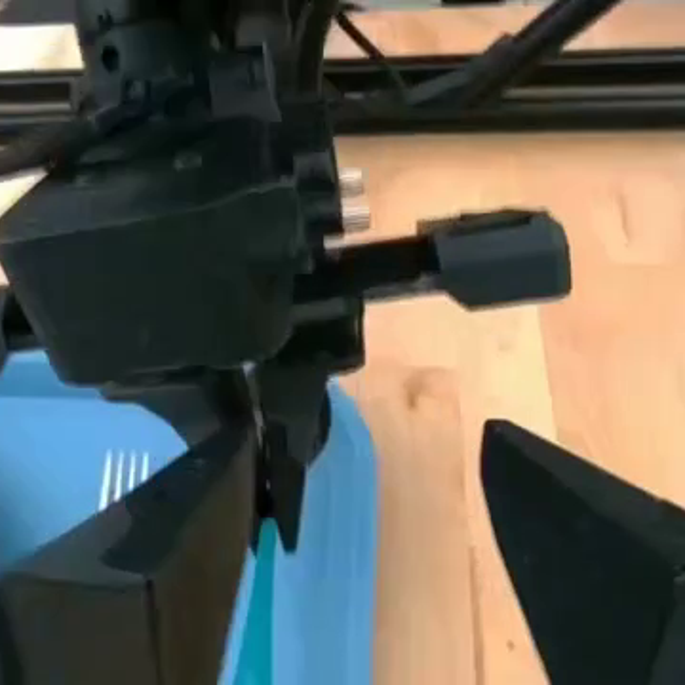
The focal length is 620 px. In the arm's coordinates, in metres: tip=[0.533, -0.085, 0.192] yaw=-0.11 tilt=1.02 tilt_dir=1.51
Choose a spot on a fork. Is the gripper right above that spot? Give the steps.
Fork: pixel (120, 474)
Where the gripper would land: (371, 661)
Gap right in the picture ≈ -0.124 m
Gap up in the picture ≈ 0.091 m
Picture right, in the arm's axes = (cos(yaw), sin(yaw)) = (cos(-0.11), sin(-0.11)) = (0.994, -0.110)
Picture up, in the arm's axes = (-sin(yaw), cos(yaw)) = (0.110, 0.994)
Move = gap right * picture right + gap up * picture up = -0.124 * (0.994, -0.110) + 0.091 * (0.110, 0.994) = (-0.113, 0.104) m
Target = tip + move = (0.533, -0.085) + (-0.113, 0.104) = (0.420, 0.019) m
Distance to move = sqrt((-0.113)^2 + 0.104^2) = 0.154 m
Lined up (within 0.02 m)? 0.154 >= 0.02, so no
